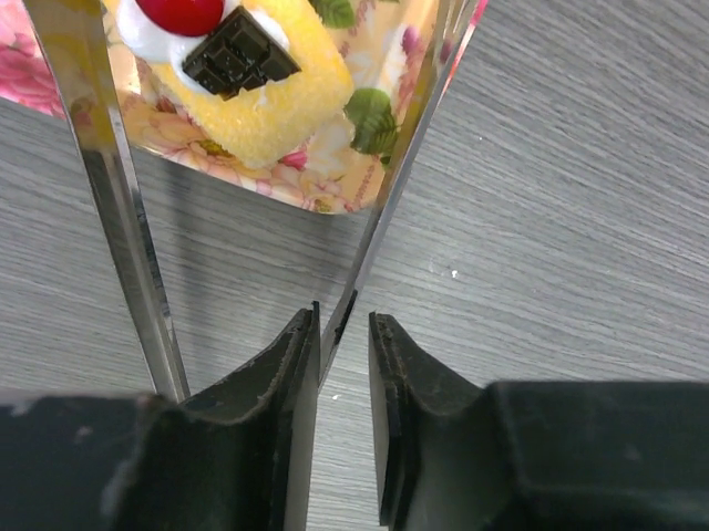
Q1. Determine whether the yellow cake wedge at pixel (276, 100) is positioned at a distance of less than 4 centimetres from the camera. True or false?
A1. false

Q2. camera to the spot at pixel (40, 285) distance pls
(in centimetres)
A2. Depth: 14.9 centimetres.

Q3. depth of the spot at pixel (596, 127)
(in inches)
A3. I'd estimate 6.2 inches.

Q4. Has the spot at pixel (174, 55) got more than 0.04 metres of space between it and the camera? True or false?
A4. true

